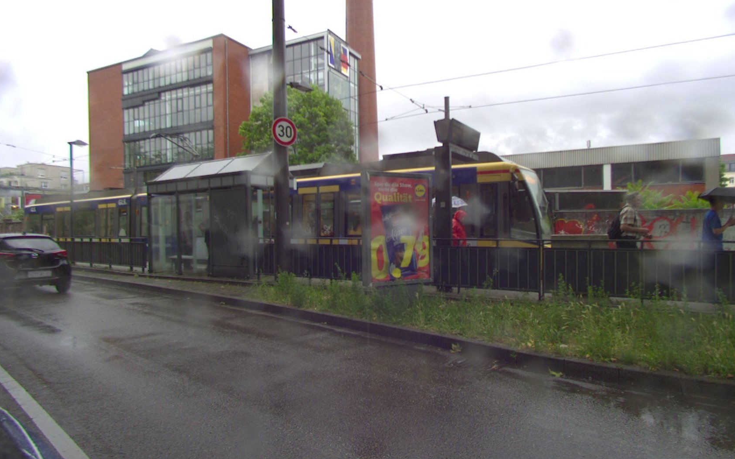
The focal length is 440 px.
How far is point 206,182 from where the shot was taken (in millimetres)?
11381

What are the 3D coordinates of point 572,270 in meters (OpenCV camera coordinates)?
(3.26, 0.64, 6.86)

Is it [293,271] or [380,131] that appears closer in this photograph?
[380,131]

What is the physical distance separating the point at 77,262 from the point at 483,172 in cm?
954

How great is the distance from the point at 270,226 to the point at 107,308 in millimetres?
3960

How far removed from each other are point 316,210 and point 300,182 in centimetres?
103

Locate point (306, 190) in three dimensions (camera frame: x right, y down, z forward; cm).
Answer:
(-182, -113, 1300)

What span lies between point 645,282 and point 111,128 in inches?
1978

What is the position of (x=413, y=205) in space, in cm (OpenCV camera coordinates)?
(80, -39, 746)

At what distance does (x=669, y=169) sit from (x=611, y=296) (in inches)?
871

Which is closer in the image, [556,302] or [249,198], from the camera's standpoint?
[556,302]

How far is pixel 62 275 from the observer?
992 centimetres

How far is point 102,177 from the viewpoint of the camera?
150ft

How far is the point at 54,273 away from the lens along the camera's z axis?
385 inches

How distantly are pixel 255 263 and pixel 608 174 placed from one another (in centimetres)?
1795

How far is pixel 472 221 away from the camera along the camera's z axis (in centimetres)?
1030

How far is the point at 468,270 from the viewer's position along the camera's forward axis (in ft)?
25.3

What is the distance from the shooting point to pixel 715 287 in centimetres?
591

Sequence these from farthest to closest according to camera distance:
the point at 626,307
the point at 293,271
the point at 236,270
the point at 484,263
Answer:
the point at 236,270 > the point at 293,271 > the point at 484,263 > the point at 626,307

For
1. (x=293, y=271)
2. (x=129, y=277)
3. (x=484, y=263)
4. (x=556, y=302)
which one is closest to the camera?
(x=556, y=302)

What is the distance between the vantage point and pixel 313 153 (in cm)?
3682

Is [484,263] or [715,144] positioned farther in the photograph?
[715,144]

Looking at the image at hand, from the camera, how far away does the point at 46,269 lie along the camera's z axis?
9675mm
